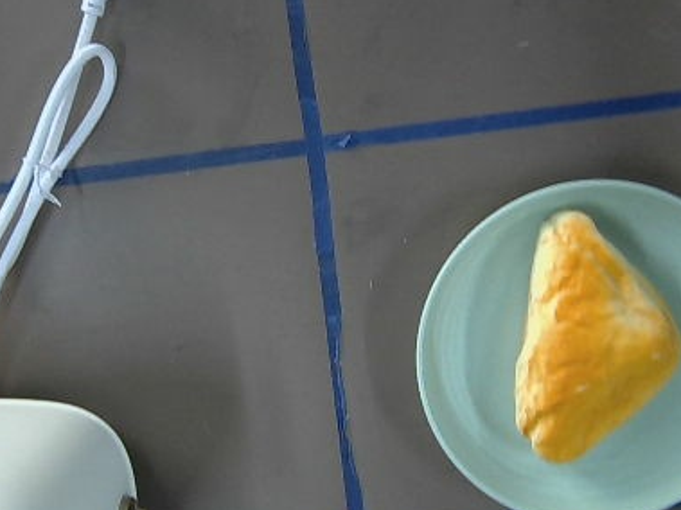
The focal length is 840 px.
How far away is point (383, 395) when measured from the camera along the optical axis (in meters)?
0.496

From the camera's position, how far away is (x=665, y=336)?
448mm

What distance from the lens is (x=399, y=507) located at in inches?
19.80

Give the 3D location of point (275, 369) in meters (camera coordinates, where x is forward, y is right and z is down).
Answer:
(0.492, -0.038, 0.067)

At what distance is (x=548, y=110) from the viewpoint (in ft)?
1.579

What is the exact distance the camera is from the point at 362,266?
0.487 metres

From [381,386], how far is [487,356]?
2.52 inches

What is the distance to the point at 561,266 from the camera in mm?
452

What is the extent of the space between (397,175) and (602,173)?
11.7cm

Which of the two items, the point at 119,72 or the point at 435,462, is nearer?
the point at 119,72

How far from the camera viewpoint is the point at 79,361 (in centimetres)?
48.8

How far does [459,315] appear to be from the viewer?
1.576 ft

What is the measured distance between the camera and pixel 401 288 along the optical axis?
1.606 feet

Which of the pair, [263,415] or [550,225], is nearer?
[550,225]

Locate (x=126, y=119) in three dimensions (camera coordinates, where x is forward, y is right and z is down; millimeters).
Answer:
(473, -122, -78)

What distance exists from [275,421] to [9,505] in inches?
6.85

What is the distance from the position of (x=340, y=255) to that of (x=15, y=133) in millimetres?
200

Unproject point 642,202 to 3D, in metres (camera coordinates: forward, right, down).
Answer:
(0.466, 0.165, -0.029)

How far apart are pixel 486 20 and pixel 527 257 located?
5.36 inches

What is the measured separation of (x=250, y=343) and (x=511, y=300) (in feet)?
0.502
